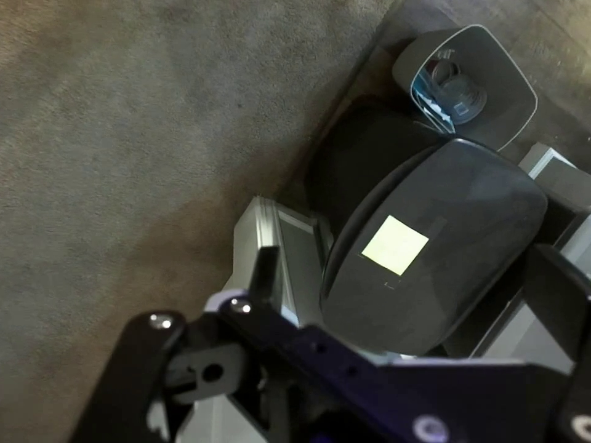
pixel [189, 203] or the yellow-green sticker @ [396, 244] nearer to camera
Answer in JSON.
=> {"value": "yellow-green sticker @ [396, 244]"}
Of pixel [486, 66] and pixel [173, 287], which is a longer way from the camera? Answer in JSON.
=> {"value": "pixel [173, 287]"}
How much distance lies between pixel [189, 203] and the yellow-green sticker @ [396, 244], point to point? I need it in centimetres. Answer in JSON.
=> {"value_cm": 71.3}
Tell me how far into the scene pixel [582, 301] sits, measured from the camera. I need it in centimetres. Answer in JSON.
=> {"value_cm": 12.4}
